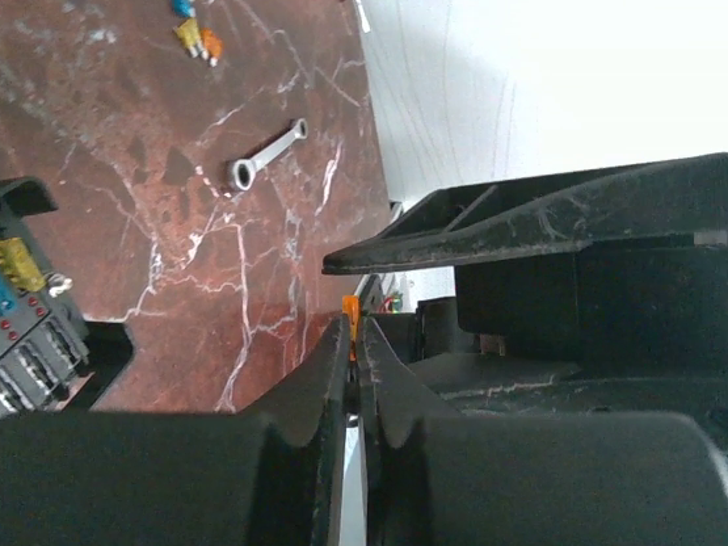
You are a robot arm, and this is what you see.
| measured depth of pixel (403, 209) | 82.0 centimetres |
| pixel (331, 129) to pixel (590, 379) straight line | 43.0 centimetres |
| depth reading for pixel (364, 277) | 61.8 centimetres |
